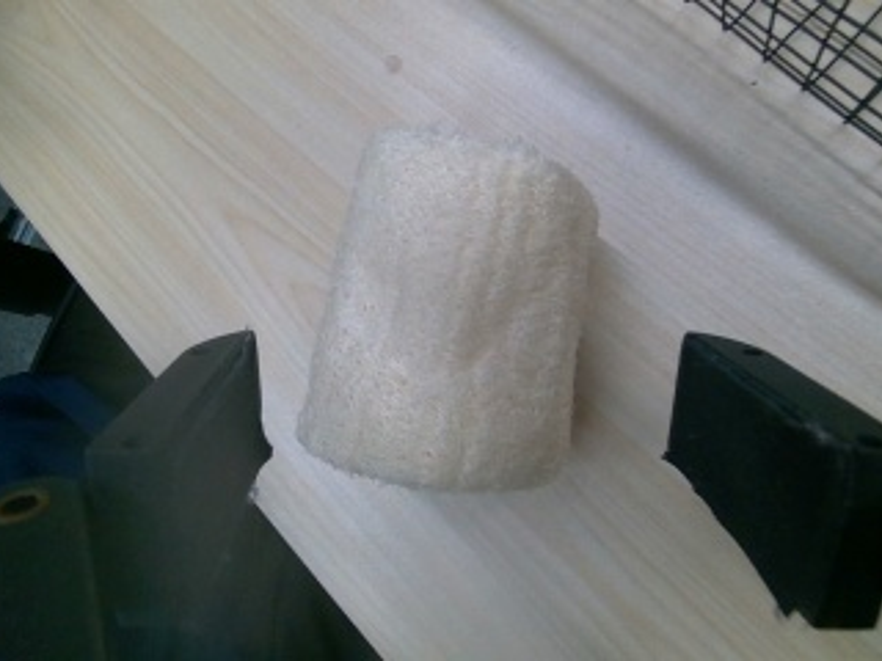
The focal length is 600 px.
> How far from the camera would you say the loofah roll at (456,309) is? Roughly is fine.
roughly 5 in
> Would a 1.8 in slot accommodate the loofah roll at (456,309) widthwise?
no
